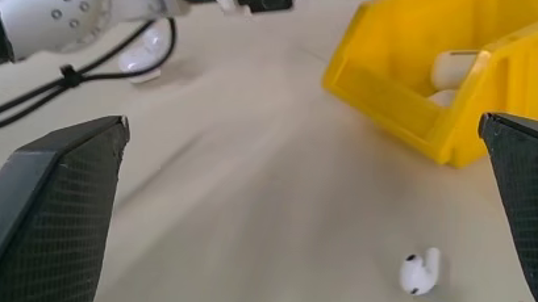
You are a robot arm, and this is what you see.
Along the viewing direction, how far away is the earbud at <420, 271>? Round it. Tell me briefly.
Approximately 9 in.
